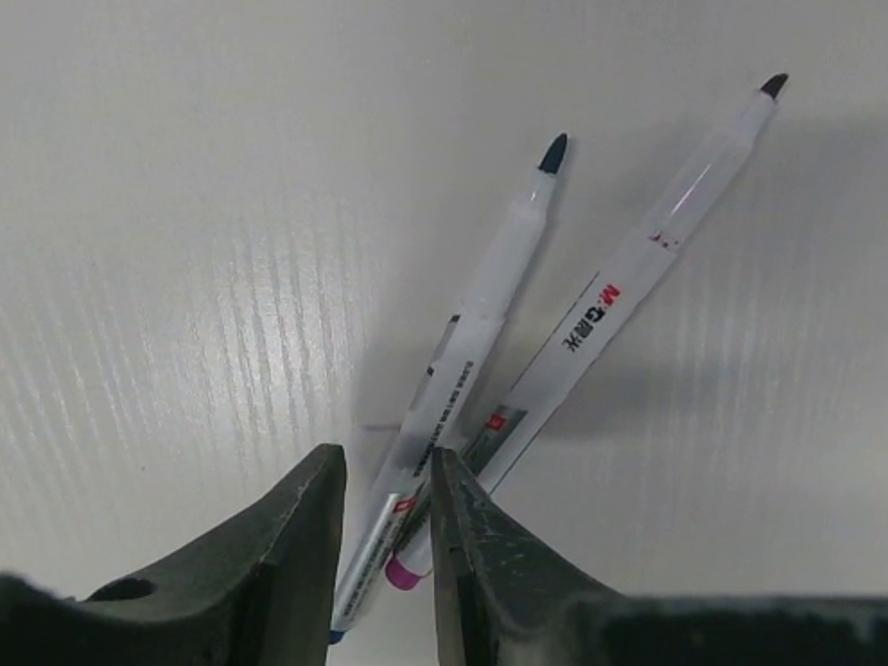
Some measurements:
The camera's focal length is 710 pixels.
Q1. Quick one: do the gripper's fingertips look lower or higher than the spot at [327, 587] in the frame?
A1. In the frame, the gripper's fingertips appear higher than the spot at [327, 587].

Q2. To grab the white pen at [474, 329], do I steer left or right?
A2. Right, that's it.

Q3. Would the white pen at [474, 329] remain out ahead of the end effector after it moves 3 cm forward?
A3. No

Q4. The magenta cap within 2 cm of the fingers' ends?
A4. No

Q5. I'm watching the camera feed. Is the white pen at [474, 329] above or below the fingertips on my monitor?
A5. The white pen at [474, 329] appears above the fingertips in the picture.

